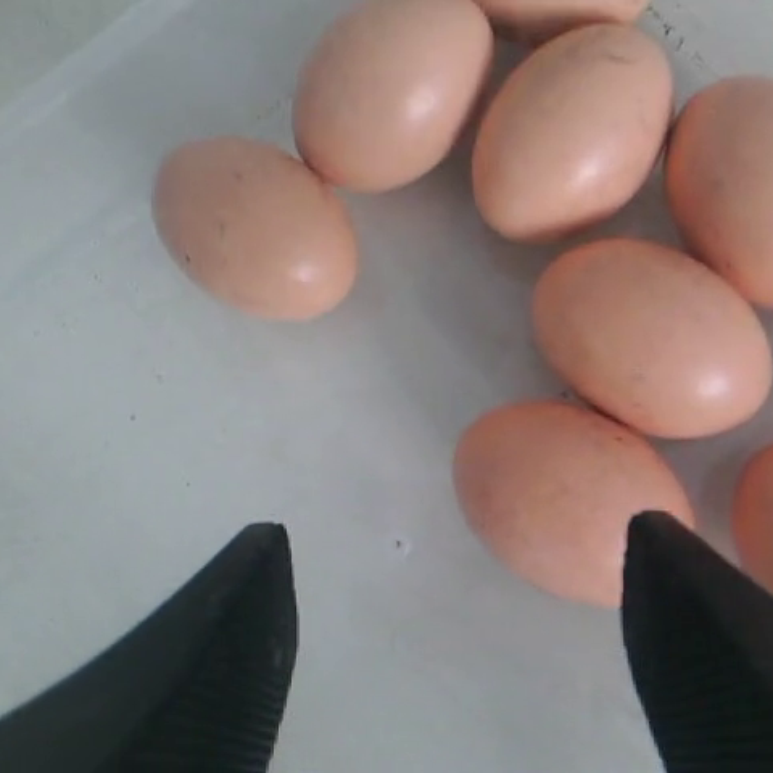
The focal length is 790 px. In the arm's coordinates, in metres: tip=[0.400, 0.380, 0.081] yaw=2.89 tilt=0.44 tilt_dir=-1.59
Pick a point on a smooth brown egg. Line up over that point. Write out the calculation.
Smooth brown egg: at (640, 329)
Where the gripper would land: (477, 520)
Offset right in the picture ~ 0.037 m
Offset up in the picture ~ 0.045 m
Picture right, in the arm's axes = (cos(yaw), sin(yaw)) = (cos(2.89), sin(2.89)) = (-0.969, 0.249)
Picture up, in the arm's axes = (-sin(yaw), cos(yaw)) = (-0.249, -0.969)
Move = offset right * picture right + offset up * picture up = 0.037 * (-0.969, 0.249) + 0.045 * (-0.249, -0.969) = (-0.047, -0.034) m
Target = tip + move = (0.400, 0.380) + (-0.047, -0.034) = (0.353, 0.346) m
Distance to move = sqrt((-0.047)**2 + (-0.034)**2) = 0.058 m
Lined up before moving (within 0.02 m)? 0.058 >= 0.02, so no
